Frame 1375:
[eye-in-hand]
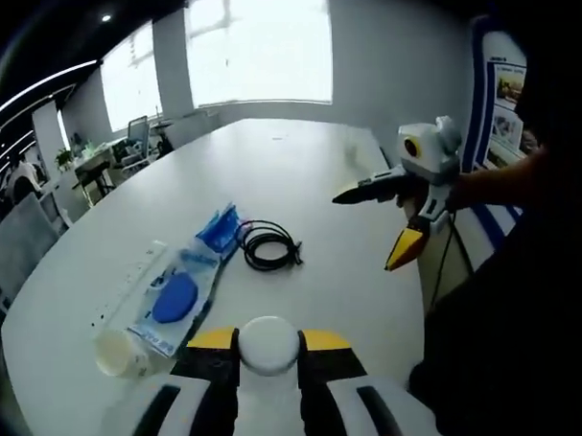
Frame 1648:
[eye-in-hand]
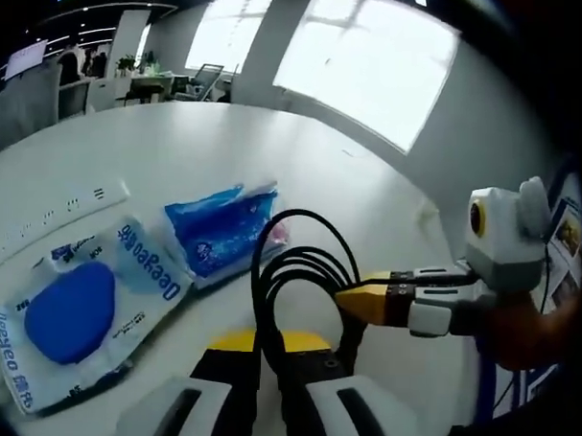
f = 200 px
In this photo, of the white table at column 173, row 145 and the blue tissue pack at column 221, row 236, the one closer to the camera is the blue tissue pack.
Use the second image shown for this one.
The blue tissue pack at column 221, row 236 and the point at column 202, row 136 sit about 0.337 m from each other.
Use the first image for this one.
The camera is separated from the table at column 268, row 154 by 0.877 m.
